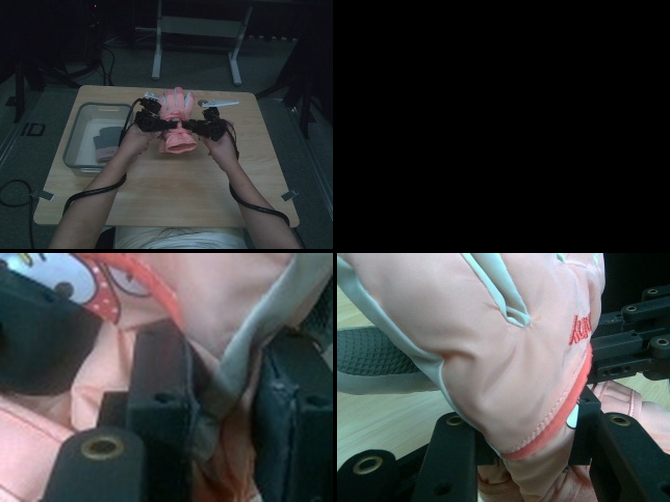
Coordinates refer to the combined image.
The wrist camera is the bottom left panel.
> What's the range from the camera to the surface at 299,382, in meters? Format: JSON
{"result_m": 0.081}
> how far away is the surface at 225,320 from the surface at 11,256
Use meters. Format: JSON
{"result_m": 0.042}
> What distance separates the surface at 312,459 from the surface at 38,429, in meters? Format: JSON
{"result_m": 0.058}
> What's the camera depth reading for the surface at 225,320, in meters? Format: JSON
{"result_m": 0.091}
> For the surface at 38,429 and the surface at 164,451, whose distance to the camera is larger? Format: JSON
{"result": "surface at 38,429"}
